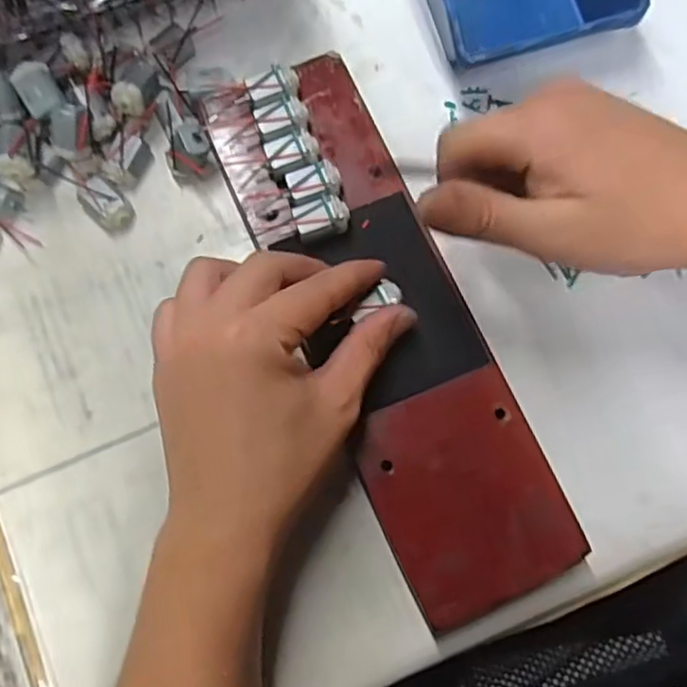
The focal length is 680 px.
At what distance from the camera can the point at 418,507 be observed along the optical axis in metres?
0.321

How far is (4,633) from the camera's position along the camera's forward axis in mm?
336

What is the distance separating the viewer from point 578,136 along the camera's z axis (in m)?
0.260

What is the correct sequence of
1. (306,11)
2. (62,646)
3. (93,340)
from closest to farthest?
(62,646)
(93,340)
(306,11)

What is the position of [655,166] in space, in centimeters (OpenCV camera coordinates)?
(12.2, -7.0, 26.3)

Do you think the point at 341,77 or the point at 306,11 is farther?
the point at 306,11

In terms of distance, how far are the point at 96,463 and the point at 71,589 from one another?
6.1 centimetres

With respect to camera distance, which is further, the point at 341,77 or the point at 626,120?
the point at 341,77

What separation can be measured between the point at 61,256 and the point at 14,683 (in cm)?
21.5

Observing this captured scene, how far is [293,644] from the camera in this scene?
33.2cm

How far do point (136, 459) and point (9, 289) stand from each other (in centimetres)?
11.8

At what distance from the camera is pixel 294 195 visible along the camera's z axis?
1.111 ft

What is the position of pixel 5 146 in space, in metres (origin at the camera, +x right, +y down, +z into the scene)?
(-0.176, -0.103, 0.349)

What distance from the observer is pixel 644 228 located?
0.264 metres

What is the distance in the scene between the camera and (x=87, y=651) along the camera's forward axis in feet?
1.089

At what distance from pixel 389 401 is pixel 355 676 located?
0.132 m

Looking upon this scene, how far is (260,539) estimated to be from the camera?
0.873 feet

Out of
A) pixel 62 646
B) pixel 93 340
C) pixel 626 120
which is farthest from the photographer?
pixel 93 340

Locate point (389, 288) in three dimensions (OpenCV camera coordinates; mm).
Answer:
(22, -27, 327)

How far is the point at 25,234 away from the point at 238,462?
0.206 metres

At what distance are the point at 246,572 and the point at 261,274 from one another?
0.124 m

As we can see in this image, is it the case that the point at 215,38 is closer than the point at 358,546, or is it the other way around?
the point at 358,546

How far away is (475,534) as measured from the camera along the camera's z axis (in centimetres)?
31.7
